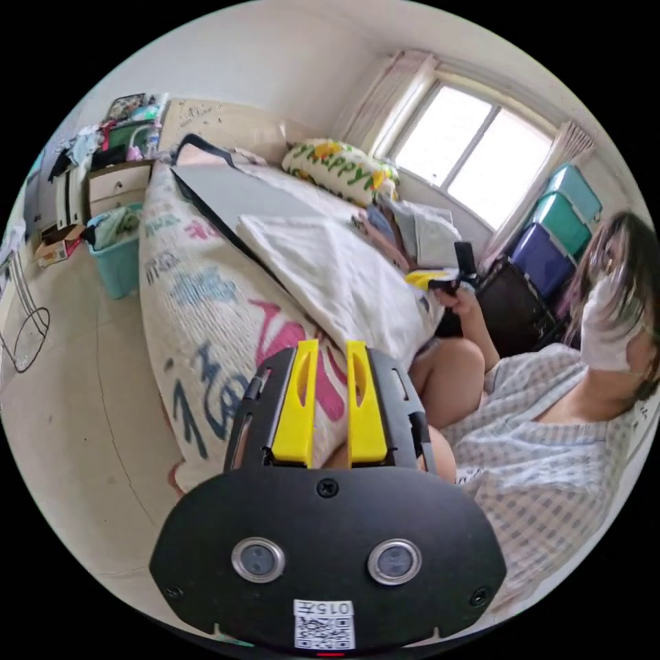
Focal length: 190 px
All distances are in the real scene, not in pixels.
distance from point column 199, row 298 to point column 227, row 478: 25 cm
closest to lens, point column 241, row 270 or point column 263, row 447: point column 263, row 447
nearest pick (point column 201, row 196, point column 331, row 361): point column 331, row 361
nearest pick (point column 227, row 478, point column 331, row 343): point column 227, row 478
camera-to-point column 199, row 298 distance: 22 cm
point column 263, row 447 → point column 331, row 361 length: 18 cm
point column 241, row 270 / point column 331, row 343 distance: 19 cm
